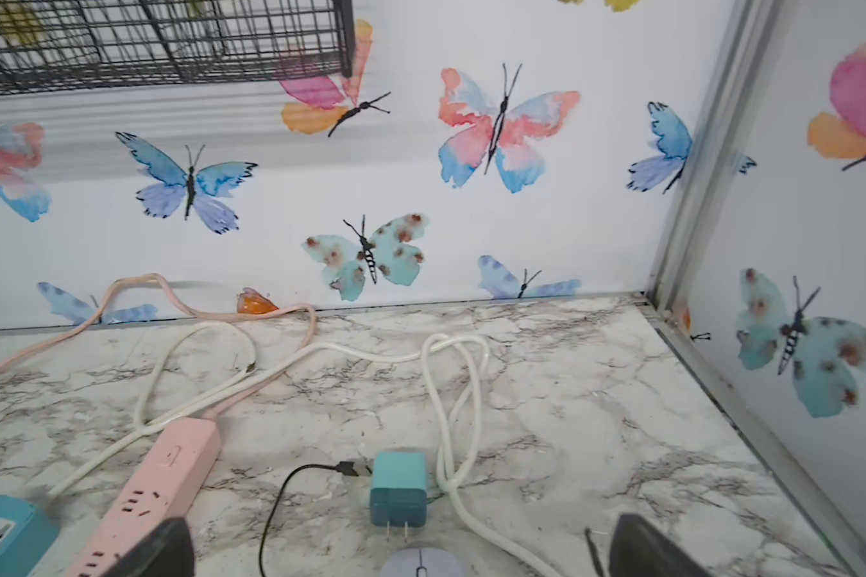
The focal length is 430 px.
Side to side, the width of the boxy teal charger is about 4 cm.
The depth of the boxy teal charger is 31 cm.
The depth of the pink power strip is 32 cm.
